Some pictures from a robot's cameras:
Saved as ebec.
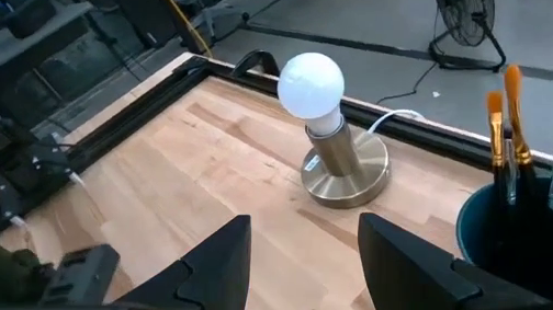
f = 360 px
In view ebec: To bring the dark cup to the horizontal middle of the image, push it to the left.
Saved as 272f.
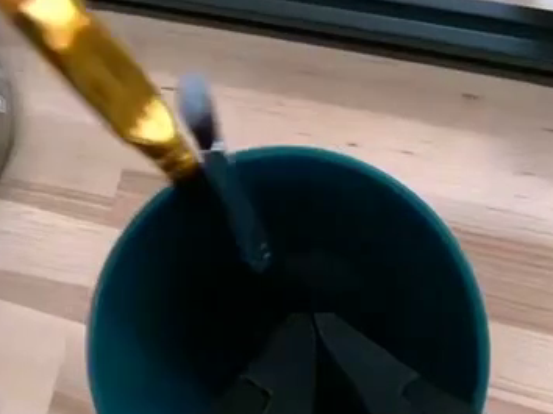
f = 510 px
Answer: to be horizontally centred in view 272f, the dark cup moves right.
